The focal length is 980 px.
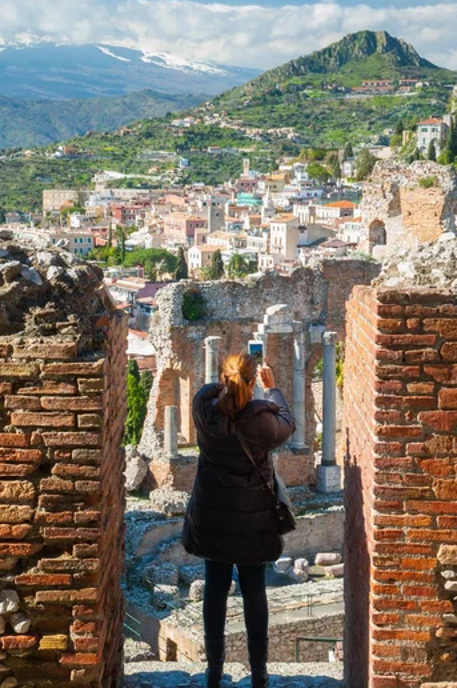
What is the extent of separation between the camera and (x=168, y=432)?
20234mm

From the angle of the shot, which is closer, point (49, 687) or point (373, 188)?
point (49, 687)

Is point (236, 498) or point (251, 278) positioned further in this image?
point (251, 278)

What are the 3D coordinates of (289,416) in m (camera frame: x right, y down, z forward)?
(0.30, 0.35, 4.71)

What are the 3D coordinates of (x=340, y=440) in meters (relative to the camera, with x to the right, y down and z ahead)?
(2.90, 2.50, 25.24)

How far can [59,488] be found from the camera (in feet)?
13.9

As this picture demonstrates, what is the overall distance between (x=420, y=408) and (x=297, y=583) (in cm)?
1066

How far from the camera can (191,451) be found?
22.0m

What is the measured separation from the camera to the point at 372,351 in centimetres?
433

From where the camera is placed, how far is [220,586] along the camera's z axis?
4.97 m

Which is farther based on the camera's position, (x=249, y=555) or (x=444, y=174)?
(x=444, y=174)

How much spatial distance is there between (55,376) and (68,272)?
625 mm

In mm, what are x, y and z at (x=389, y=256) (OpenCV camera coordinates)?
(875, -474, 5286)

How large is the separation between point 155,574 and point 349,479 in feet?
30.7

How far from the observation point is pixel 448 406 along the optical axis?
424 centimetres

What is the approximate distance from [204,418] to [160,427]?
58.7 feet

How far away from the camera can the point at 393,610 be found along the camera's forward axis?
4.31 meters

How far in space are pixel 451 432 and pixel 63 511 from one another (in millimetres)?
1724

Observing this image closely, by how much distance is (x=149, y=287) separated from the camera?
6205cm

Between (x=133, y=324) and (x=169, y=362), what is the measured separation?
1244 inches

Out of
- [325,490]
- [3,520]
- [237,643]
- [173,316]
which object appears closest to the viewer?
[3,520]

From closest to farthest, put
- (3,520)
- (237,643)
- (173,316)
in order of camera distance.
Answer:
(3,520)
(237,643)
(173,316)

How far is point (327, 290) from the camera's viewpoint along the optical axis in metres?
26.1
